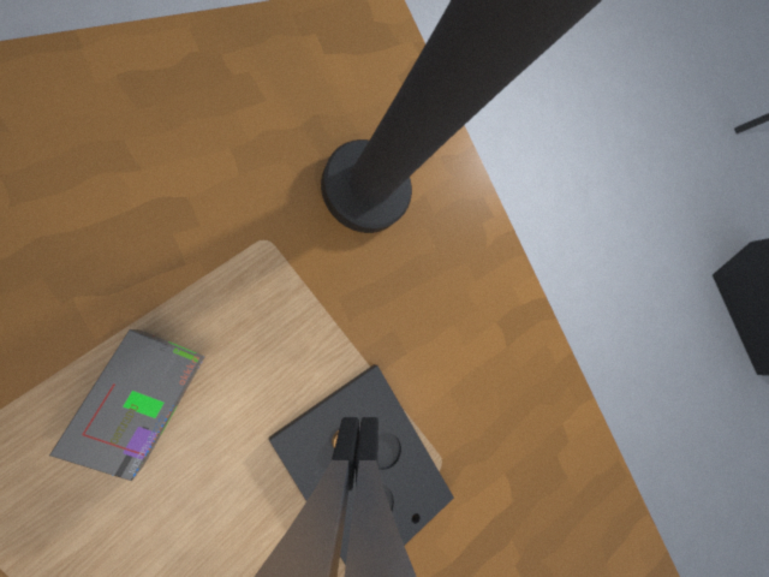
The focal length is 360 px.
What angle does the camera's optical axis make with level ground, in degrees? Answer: 68
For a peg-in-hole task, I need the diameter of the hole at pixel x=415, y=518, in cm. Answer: 0.9
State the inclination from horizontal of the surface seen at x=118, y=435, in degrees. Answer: 0
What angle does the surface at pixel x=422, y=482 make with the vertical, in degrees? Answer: 90
